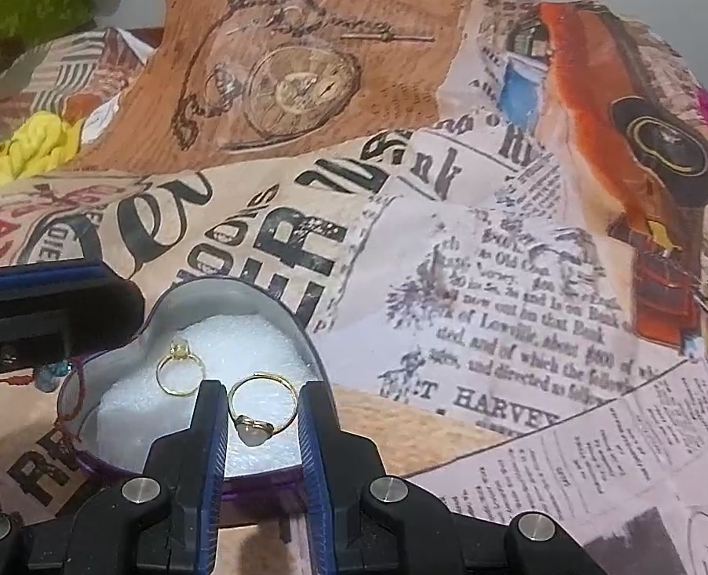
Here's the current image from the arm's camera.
The photo places the spot at pixel [490, 289] at a depth of 233 mm.
Measured point to point, the spot at pixel [118, 10] and the spot at pixel [250, 303] are 1707 mm apart.
From the lens, the spot at pixel [317, 444] is about 95 mm away.
Weighing the spot at pixel [560, 324] against the spot at pixel [191, 196] for camera distance, the nearer is the spot at pixel [560, 324].
From the camera's viewpoint, the closer of the spot at pixel [213, 411] and the spot at pixel [118, 10] is the spot at pixel [213, 411].
Relative to the camera, the spot at pixel [250, 303] sits at a depth of 201 mm.
In the real scene, the spot at pixel [191, 196] and the spot at pixel [490, 289] are separated by 194 mm, point to point.
Straight-line distance, the spot at pixel [560, 324] to the spot at pixel [317, 444]: 165 mm.
